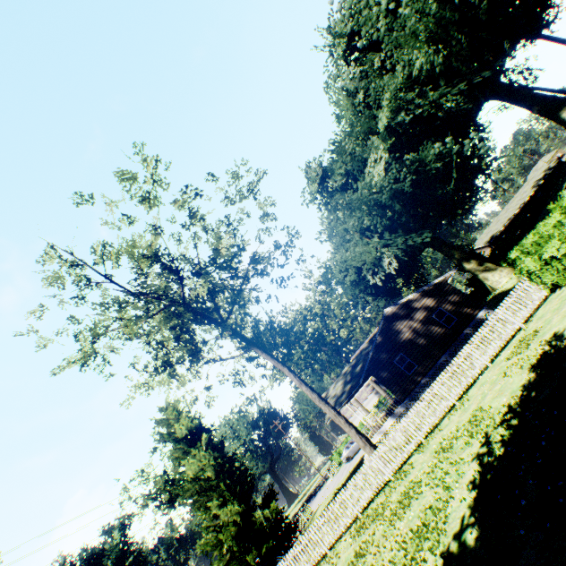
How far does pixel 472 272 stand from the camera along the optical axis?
3213 centimetres

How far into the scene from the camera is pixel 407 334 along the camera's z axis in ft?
80.2

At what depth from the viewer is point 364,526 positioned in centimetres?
1271

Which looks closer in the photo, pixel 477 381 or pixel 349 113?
pixel 477 381

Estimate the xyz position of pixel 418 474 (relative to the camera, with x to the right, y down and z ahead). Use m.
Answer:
(5.50, 7.74, 11.63)

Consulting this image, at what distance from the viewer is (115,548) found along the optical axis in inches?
1981

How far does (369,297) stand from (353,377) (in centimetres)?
1648

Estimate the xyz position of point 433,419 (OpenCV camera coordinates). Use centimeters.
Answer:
(759, 691, 1452)

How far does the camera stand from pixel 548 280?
13.4 metres

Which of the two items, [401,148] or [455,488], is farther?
[401,148]

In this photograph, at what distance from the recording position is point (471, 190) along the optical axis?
2779 centimetres

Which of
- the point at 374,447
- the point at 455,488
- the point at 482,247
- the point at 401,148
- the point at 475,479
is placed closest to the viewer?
the point at 475,479

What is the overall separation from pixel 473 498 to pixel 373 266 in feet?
87.3

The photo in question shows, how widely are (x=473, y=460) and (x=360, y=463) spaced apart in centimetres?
2269

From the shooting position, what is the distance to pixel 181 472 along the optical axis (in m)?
23.6

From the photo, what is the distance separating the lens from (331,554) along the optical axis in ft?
46.1

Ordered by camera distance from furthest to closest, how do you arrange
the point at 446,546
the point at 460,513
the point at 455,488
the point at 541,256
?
1. the point at 541,256
2. the point at 455,488
3. the point at 460,513
4. the point at 446,546

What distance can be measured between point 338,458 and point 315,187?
42006 mm

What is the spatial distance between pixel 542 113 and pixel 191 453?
47.6 meters

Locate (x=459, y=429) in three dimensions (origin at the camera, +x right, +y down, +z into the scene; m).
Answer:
(7.04, 5.83, 11.43)

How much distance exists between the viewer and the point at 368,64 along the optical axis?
110ft

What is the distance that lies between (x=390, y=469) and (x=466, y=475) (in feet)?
24.5

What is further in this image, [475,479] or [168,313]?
[168,313]
